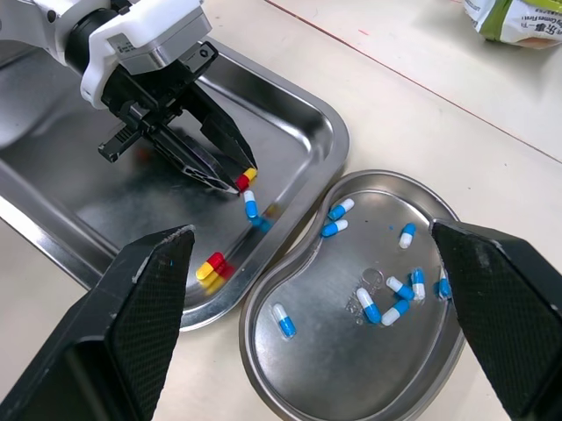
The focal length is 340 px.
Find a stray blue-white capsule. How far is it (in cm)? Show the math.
Pixel: (402, 289)
Opposite edges: (387, 279), (413, 297)
Apparent size = sqrt((413 - 387)**2 + (297 - 279)**2) = 32 px
True size ~ 2.0 cm
Distance = focal length * true size / apparent size = 340 * 2.0 / 32 = 21.2 cm
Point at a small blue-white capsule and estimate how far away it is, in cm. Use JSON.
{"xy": [400, 307], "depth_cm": 21.6}
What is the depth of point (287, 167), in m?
0.27
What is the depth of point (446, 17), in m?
0.39
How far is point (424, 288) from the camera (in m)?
0.23
